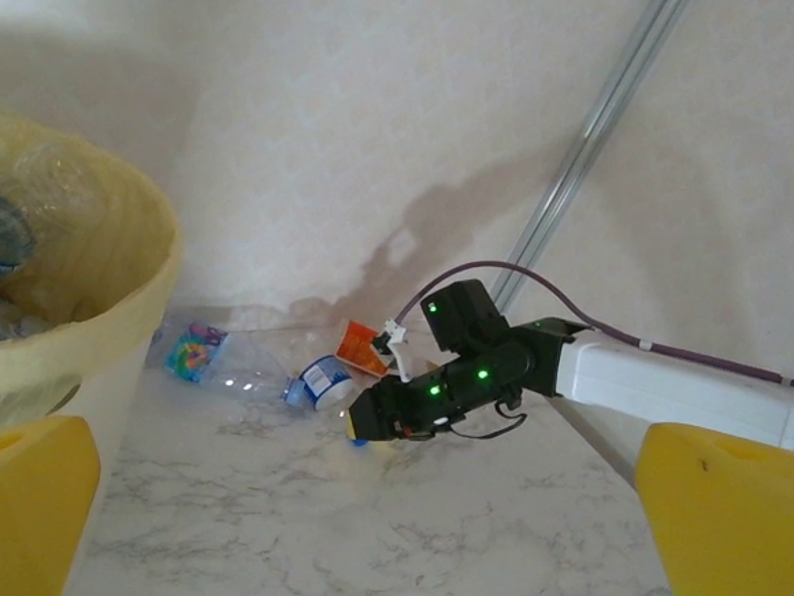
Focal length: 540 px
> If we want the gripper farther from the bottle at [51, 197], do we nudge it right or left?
right
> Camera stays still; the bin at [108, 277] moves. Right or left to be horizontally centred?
right
